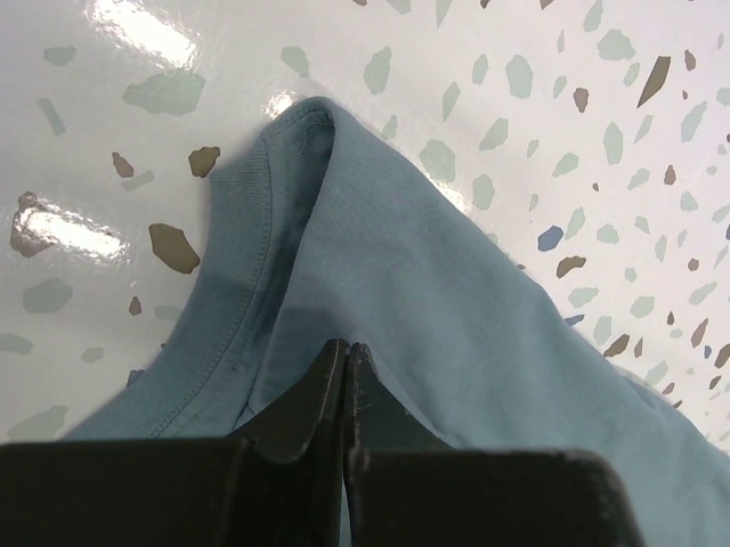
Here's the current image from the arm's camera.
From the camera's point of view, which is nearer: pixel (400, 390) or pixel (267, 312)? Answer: Pixel (267, 312)
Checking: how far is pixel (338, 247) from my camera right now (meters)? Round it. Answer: Approx. 0.16m
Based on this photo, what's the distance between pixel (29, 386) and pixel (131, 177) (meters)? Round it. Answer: Approx. 0.08m
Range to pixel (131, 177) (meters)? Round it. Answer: Approx. 0.15m
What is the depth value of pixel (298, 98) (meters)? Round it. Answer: Approx. 0.16m
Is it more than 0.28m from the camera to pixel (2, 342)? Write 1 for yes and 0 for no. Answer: 0
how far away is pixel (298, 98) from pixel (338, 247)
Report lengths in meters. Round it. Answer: Approx. 0.06m
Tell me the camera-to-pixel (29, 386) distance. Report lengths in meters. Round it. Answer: Approx. 0.16m
